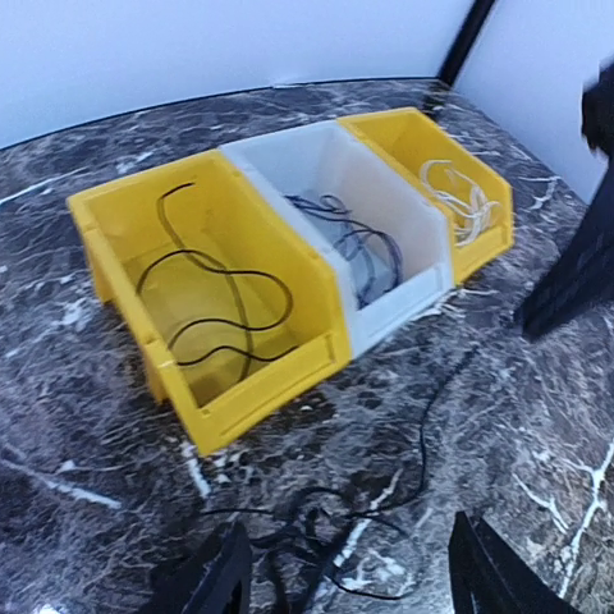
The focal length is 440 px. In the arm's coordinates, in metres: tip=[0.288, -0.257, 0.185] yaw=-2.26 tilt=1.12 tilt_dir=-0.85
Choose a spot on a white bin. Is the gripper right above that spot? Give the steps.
White bin: at (316, 159)
Where the gripper would land: (259, 577)
Error right in the image ≈ 0.012 m
Error up in the image ≈ 0.338 m
Image right, in the arm's axes = (cos(yaw), sin(yaw)) = (cos(-2.26), sin(-2.26)) = (-0.636, -0.772)
Image up, in the arm's axes = (-sin(yaw), cos(yaw)) = (0.772, -0.636)
Move = error right × image right + error up × image up = 0.012 × (-0.636, -0.772) + 0.338 × (0.772, -0.636) = (0.253, -0.224) m
Goal = tip + move = (0.288, -0.257) + (0.253, -0.224) = (0.541, -0.481) m
Distance to move = √(0.253² + (-0.224)²) = 0.338 m
Lined up (within 0.02 m)? 0.338 ≥ 0.02, so no
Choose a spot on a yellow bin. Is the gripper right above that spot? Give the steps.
Yellow bin: at (163, 229)
Where the gripper would land: (259, 577)
Error right in the image ≈ -0.103 m
Error up in the image ≈ 0.233 m
Image right, in the arm's axes = (cos(yaw), sin(yaw)) = (cos(-2.26), sin(-2.26)) = (-0.636, -0.772)
Image up, in the arm's axes = (-sin(yaw), cos(yaw)) = (0.772, -0.636)
Move = error right × image right + error up × image up = -0.103 × (-0.636, -0.772) + 0.233 × (0.772, -0.636) = (0.245, -0.069) m
Goal = tip + move = (0.288, -0.257) + (0.245, -0.069) = (0.533, -0.326) m
Distance to move = √(0.245² + (-0.069)²) = 0.255 m
Lined up (within 0.02 m)? 0.255 ≥ 0.02, so no
